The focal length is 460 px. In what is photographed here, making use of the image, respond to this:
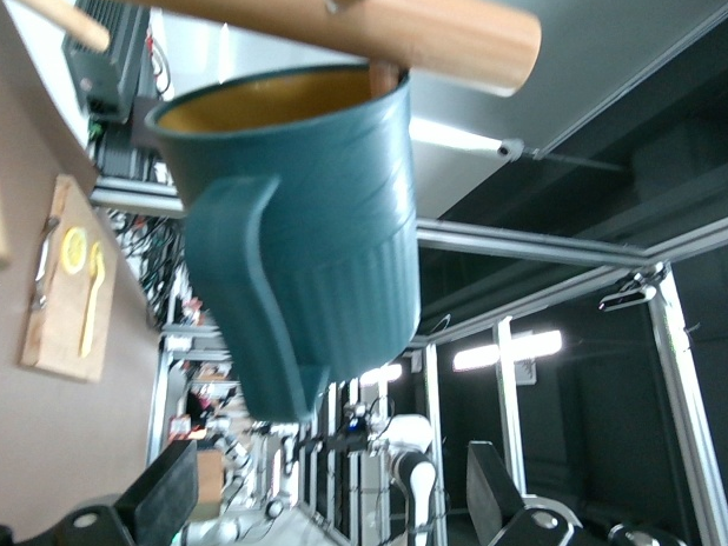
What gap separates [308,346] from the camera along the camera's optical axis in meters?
0.153

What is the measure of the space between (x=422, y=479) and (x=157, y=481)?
1038 mm

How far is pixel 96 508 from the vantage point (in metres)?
0.104

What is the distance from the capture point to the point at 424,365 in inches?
71.97

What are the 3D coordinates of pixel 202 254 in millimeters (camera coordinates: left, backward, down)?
(43, -120, -5)

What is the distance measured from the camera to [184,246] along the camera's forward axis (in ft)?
0.406

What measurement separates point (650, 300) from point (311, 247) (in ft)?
3.603

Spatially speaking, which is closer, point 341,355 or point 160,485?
point 160,485

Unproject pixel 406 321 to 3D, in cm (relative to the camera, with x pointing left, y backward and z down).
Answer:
(-1.6, -17.0, 1.8)

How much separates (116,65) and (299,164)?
62.6 cm

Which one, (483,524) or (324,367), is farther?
(324,367)

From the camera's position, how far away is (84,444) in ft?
2.581

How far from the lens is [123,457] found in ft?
3.772

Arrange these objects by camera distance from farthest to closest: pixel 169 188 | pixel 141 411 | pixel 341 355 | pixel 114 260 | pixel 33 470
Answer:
pixel 141 411 → pixel 114 260 → pixel 169 188 → pixel 33 470 → pixel 341 355

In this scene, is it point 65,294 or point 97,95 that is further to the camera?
point 97,95

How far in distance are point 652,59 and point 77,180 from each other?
3110 mm

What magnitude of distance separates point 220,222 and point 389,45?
0.226 ft

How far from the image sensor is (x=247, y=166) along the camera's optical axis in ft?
0.408

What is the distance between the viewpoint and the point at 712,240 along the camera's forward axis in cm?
90.3

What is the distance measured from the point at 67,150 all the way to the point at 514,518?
682 mm

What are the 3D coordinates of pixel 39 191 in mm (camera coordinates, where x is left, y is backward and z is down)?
(374, -522, -95)

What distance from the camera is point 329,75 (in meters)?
0.164

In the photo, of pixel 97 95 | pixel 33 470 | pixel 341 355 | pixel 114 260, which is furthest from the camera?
pixel 114 260
